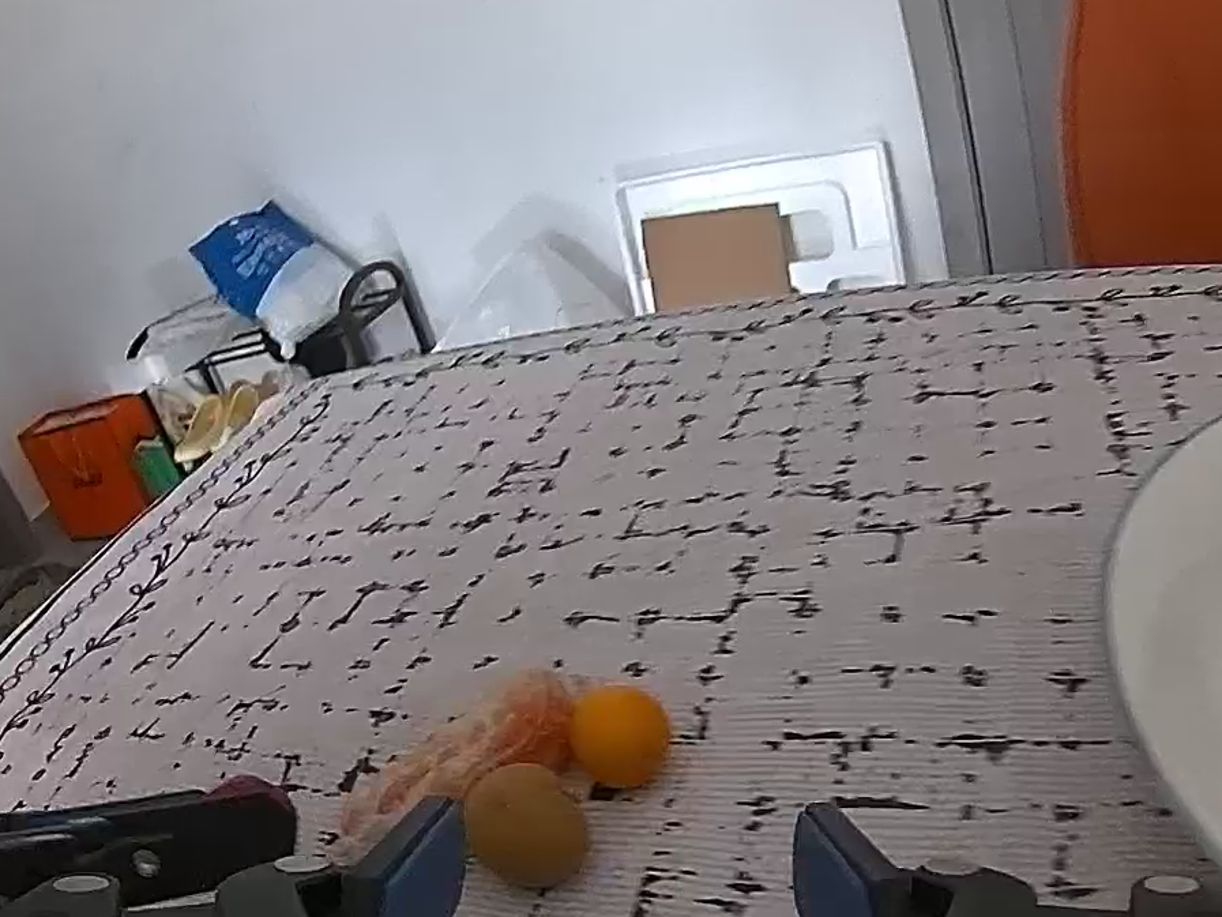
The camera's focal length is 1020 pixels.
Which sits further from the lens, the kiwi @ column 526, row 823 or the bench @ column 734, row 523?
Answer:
bench
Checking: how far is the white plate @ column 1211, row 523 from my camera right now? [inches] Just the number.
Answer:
8.2
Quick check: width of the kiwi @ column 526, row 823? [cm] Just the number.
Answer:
2.9
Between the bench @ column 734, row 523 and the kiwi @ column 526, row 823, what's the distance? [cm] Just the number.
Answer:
13.0
